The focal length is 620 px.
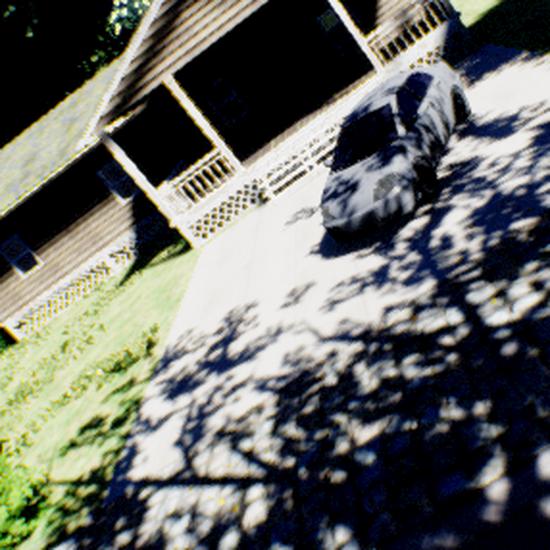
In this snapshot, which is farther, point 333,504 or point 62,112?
point 62,112

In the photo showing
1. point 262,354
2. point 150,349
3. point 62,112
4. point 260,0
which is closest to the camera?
point 262,354

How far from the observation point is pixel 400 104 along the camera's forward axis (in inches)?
420

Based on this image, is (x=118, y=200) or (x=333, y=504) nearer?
(x=333, y=504)

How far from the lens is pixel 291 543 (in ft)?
20.1

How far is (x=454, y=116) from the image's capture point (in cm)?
1170

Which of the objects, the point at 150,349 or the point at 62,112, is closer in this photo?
the point at 150,349

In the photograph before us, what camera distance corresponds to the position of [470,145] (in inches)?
428

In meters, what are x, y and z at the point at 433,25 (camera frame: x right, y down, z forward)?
(4.81, -7.57, 17.43)

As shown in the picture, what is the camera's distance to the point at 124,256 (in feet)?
89.5

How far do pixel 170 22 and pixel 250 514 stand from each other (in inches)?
531

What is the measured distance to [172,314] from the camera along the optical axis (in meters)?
15.1

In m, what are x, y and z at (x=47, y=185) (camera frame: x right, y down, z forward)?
(-8.46, -3.49, 23.52)

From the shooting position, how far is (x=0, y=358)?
87.0 ft

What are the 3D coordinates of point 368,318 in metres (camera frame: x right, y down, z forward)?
(1.29, 0.54, 8.49)

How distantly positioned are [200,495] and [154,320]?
27.1 feet

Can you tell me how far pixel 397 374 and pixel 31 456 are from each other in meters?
9.41

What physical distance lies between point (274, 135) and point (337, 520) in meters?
16.1

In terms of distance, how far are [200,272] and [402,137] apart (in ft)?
25.8

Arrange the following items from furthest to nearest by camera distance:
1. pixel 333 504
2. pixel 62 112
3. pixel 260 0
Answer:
1. pixel 62 112
2. pixel 260 0
3. pixel 333 504

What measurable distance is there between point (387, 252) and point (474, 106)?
484 centimetres

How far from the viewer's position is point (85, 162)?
23.1 m

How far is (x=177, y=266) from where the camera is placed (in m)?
18.8
